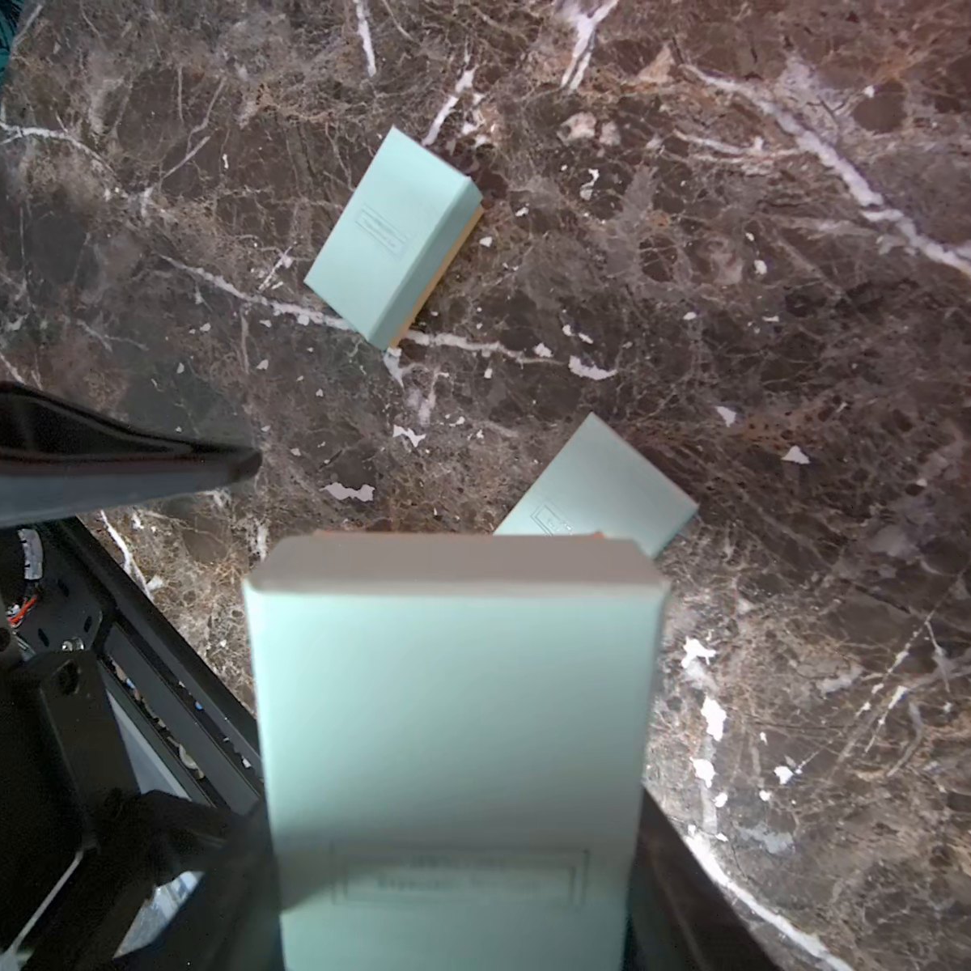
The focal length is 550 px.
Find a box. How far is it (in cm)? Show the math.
Location: (454, 662)
Opposite edges: (263, 752), (643, 752)
Span in pixels = 643 - 263 = 380 px
Real span ≈ 4.9 cm
Distance from the camera = focal length · real span / span in pixels = 550 · 4.9 / 380 = 7.1 cm
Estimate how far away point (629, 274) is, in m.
0.235
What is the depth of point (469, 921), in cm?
7.8
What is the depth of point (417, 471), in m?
0.277
